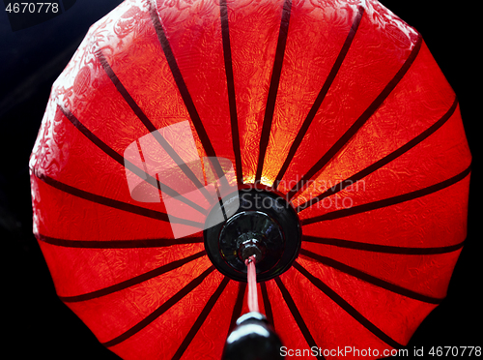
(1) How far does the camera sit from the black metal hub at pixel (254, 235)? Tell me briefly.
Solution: About 14.0 in from the camera.
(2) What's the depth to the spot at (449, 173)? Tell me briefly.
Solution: Depth: 14.3 in.
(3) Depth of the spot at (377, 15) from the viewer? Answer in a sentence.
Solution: It's roughly 13.5 in from the lens.
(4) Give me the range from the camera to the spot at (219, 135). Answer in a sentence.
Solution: It's roughly 12.6 in from the lens.
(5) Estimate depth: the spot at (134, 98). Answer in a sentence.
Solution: It's 12.6 in away.
